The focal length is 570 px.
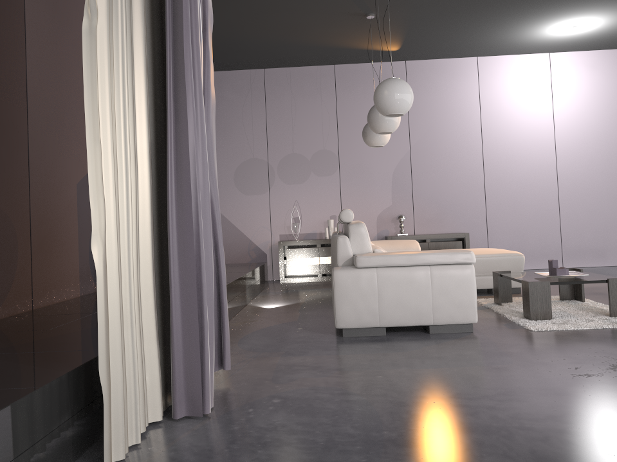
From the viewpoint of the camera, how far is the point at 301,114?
26.2ft

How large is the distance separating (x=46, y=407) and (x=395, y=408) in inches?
50.4

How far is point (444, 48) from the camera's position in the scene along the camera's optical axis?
7.39 metres

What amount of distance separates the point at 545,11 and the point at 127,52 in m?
5.55

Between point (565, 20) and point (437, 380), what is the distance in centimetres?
551

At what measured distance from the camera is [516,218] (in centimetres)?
785

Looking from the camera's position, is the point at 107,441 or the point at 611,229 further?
the point at 611,229

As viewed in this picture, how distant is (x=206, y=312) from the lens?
2343mm

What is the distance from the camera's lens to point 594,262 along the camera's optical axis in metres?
7.81

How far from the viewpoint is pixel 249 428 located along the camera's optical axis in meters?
2.15

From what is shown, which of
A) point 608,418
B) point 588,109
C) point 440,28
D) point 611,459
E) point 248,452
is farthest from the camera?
point 588,109

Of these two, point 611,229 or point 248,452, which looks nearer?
point 248,452

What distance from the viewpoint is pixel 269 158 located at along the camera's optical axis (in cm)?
799

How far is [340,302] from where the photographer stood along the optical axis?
374 cm

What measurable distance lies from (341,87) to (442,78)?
1.42 metres

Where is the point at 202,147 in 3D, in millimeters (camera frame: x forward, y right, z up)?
(2432, -455, 359)

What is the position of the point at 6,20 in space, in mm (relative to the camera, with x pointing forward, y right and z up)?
(3362, -1802, 1256)

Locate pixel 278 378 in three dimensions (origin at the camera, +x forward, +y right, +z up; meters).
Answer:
(2.83, -0.14, -0.72)

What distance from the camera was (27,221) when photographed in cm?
355

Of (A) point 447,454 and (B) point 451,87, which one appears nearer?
(A) point 447,454

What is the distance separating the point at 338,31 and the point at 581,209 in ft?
13.7

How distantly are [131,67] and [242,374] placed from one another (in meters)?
1.62

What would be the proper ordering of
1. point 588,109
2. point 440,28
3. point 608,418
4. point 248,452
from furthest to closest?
point 588,109, point 440,28, point 608,418, point 248,452
